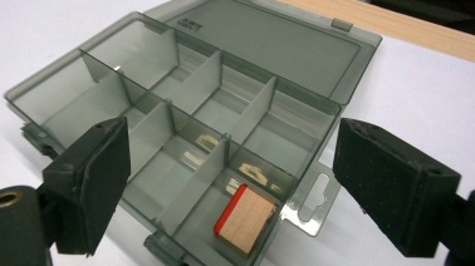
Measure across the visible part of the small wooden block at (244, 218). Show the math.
Physical span ≈ 3.2 cm
Edges: (229, 243), (259, 196)
Span in the image = sqrt((259 - 229)^2 + (243 - 196)^2) = 56 px
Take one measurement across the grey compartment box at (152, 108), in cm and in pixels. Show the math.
Physical span ≈ 20.6 cm
Edges: (40, 72), (319, 163)
Span in the image = sqrt((319 - 40)^2 + (163 - 72)^2) = 293 px
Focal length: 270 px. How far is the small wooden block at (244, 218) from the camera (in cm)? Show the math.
Depth = focal length * physical span / span in the image = 270 * 3.2 / 56 = 15.4 cm
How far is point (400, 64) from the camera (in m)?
0.258
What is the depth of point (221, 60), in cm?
21.8
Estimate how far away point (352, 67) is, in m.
0.246
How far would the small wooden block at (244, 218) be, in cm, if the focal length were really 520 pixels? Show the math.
Depth = focal length * physical span / span in the image = 520 * 3.2 / 56 = 29.7 cm
